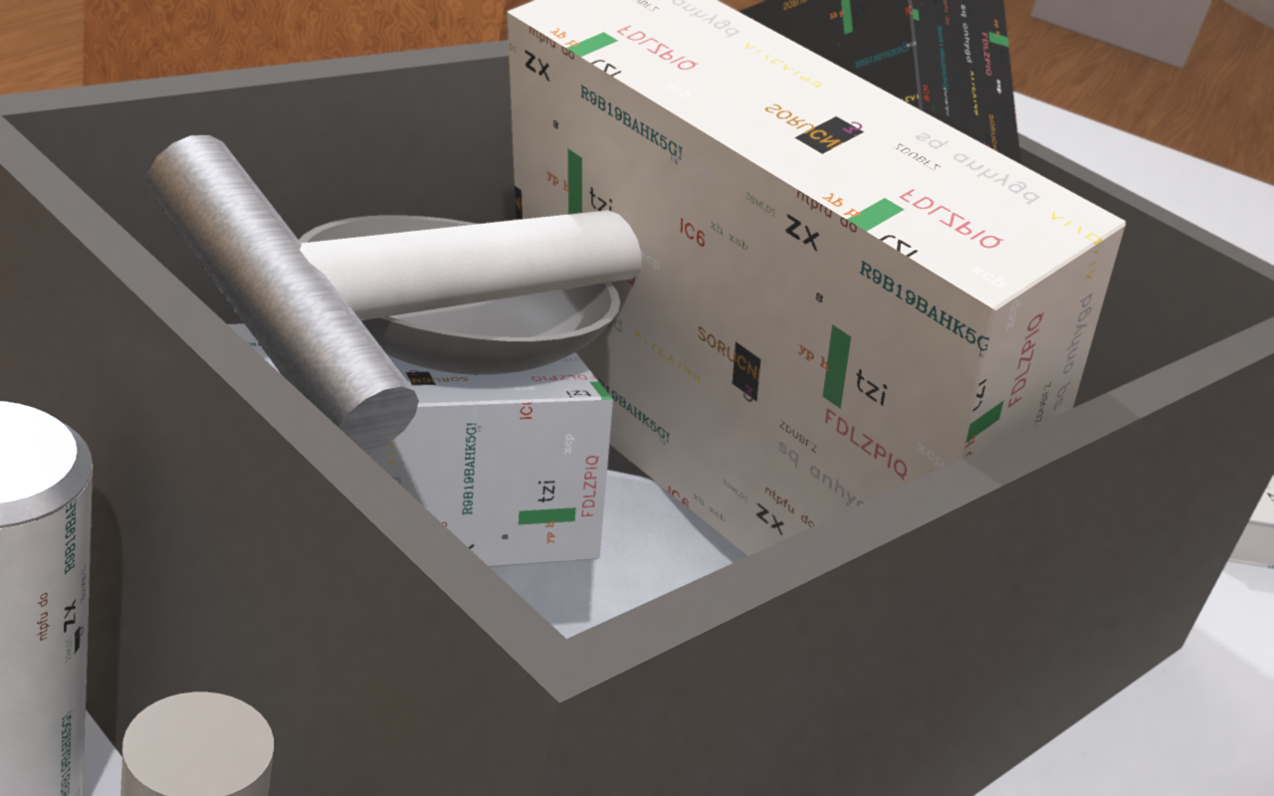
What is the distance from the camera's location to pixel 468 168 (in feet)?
2.06

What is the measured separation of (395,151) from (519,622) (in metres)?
0.31

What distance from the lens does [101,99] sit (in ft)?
1.65

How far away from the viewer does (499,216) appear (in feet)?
2.15

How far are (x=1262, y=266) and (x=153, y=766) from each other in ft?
1.50

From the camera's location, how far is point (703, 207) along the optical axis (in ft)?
1.62

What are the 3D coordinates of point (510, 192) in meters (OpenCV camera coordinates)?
(-0.054, -0.087, 0.654)

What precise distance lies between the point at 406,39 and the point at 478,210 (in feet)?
3.75

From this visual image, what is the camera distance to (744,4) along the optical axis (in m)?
3.39

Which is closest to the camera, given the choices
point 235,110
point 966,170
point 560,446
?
point 966,170

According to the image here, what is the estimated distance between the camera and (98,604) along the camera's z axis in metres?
0.48

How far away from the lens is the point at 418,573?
1.115 ft

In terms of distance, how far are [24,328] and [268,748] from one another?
0.21m

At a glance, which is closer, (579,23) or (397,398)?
(397,398)

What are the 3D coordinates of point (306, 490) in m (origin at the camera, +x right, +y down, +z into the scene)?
(-0.079, 0.022, 0.367)

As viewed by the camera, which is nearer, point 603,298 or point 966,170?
point 966,170

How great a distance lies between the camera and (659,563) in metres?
0.60
